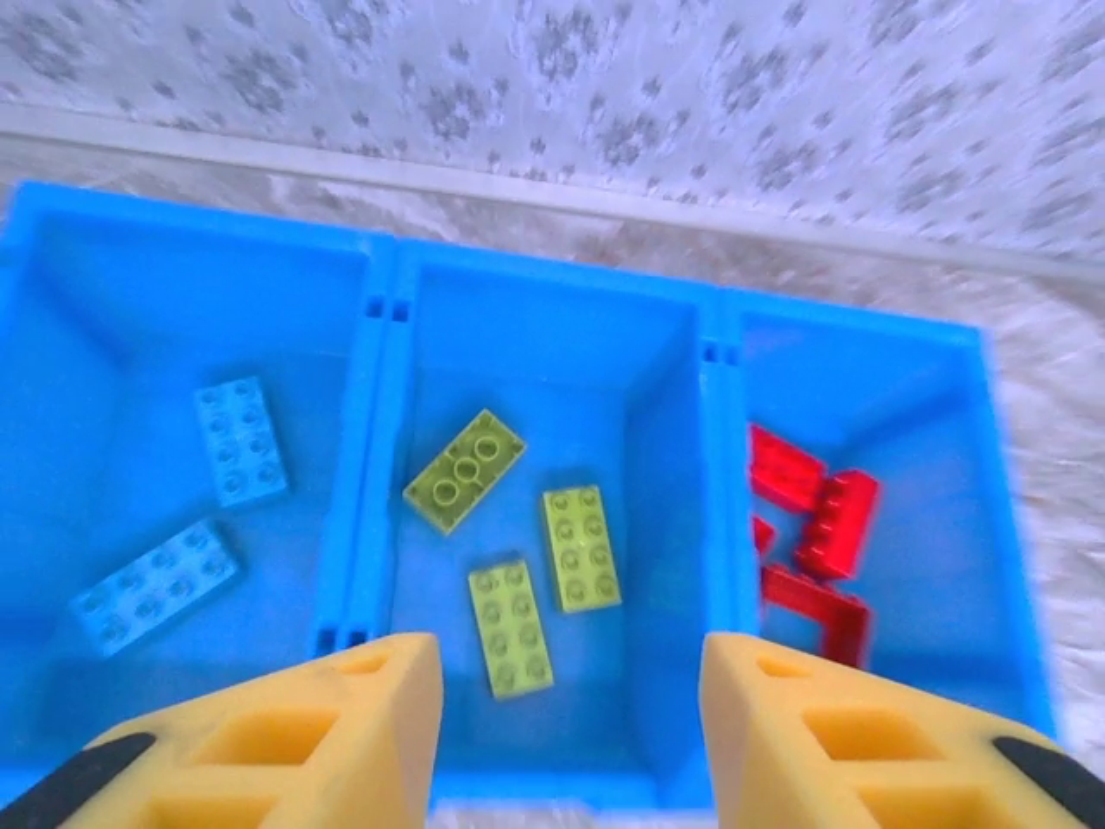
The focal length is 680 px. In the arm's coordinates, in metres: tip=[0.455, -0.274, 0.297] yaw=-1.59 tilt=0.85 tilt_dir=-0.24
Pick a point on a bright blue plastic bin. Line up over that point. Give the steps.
Bright blue plastic bin: at (553, 329)
Going straight down, the gripper lands at: (444, 677)
Offset right in the picture ≈ 0.042 m
Offset up in the picture ≈ 0.168 m
Picture right, in the arm's axes = (cos(yaw), sin(yaw)) = (cos(-1.59), sin(-1.59)) = (-0.019, -1.000)
Picture up, in the arm's axes = (-sin(yaw), cos(yaw)) = (1.000, -0.019)
Move = offset right * picture right + offset up * picture up = 0.042 * (-0.019, -1.000) + 0.168 * (1.000, -0.019) = (0.167, -0.045) m
Target = tip + move = (0.455, -0.274) + (0.167, -0.045) = (0.622, -0.319) m
Length of the move = sqrt(0.167^2 + (-0.045)^2) = 0.173 m
Already lined up (within 0.02 m)? 0.173 >= 0.02, so no
